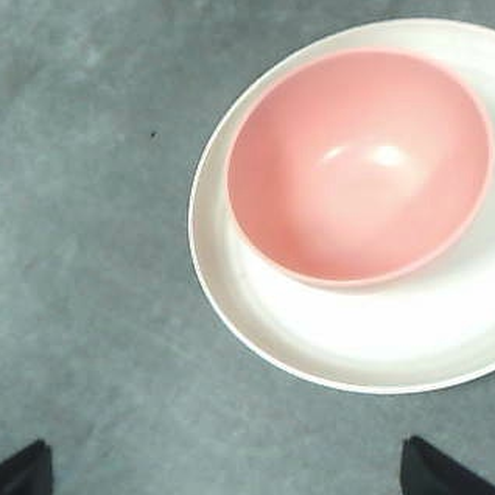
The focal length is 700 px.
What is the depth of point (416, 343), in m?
0.33
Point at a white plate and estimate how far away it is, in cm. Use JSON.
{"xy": [445, 326], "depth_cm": 33.2}
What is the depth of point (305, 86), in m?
0.35
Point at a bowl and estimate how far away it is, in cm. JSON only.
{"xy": [358, 172], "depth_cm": 38.0}
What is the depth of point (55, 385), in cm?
38.4
